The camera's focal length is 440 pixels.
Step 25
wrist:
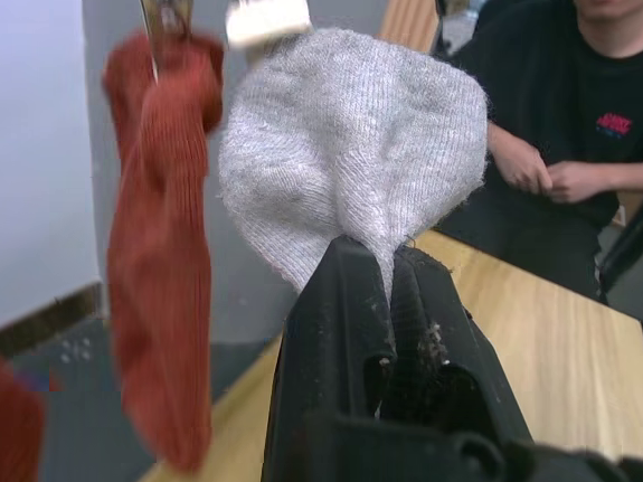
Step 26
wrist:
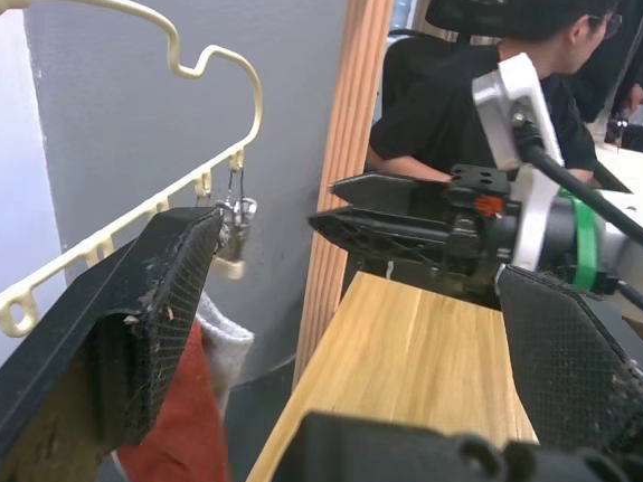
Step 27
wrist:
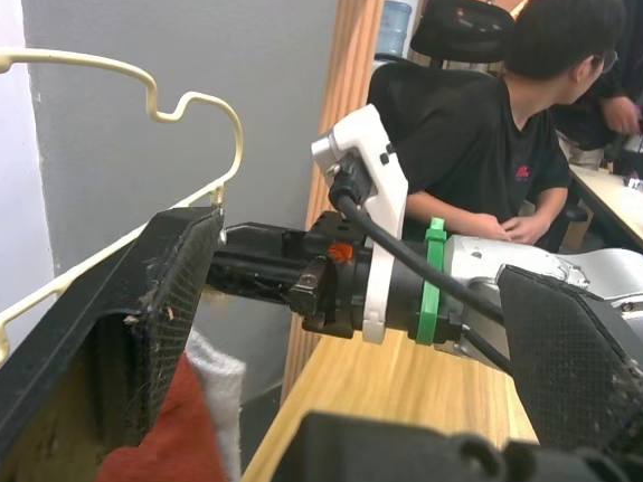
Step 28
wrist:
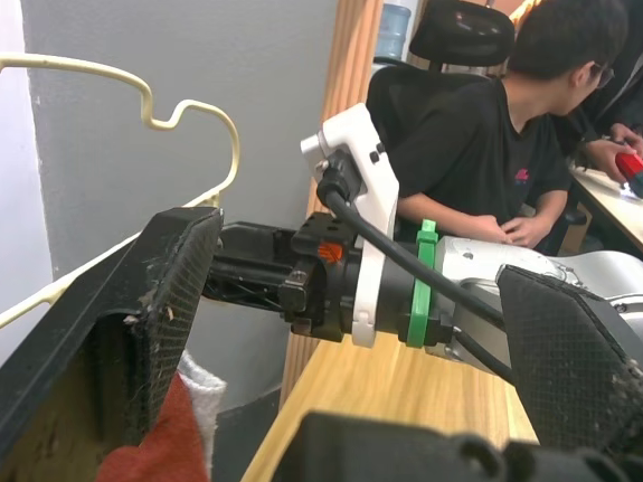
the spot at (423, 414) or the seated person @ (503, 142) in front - the spot at (423, 414)
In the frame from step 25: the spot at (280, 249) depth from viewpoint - 0.108m
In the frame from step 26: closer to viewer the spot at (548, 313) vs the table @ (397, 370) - the spot at (548, 313)
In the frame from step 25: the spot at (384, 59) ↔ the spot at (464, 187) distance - 0.038m
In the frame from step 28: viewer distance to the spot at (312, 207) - 0.529m
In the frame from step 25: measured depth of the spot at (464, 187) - 0.110m
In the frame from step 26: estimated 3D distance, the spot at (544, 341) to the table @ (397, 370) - 0.424m
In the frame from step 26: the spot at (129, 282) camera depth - 0.065m
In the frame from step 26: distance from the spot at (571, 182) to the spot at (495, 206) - 0.034m
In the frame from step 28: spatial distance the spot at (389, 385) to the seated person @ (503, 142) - 0.642m
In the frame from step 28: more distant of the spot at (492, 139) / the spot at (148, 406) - the spot at (492, 139)
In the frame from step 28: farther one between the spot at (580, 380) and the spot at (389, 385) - the spot at (389, 385)
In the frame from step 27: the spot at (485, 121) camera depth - 0.871m
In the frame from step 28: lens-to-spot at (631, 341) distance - 0.068m
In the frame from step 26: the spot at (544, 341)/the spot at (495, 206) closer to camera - the spot at (544, 341)
